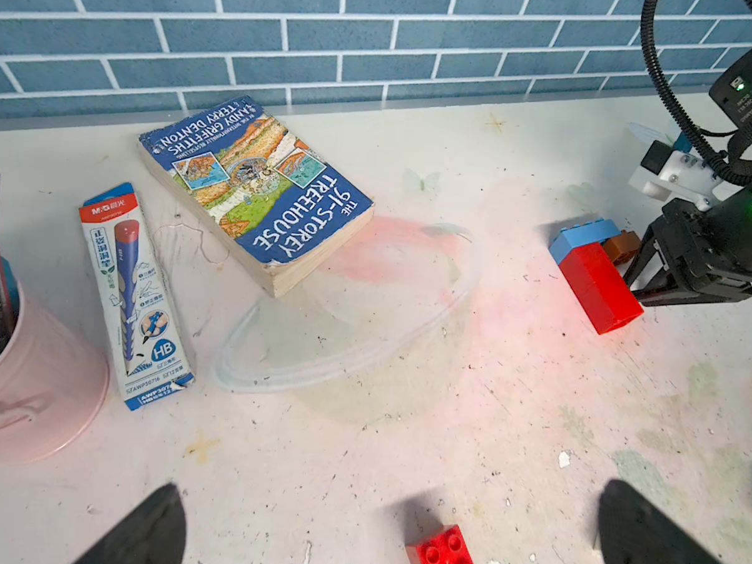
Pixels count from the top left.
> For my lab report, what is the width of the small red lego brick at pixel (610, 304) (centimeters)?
4.3 centimetres
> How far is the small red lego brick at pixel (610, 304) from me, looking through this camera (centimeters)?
38.8 centimetres
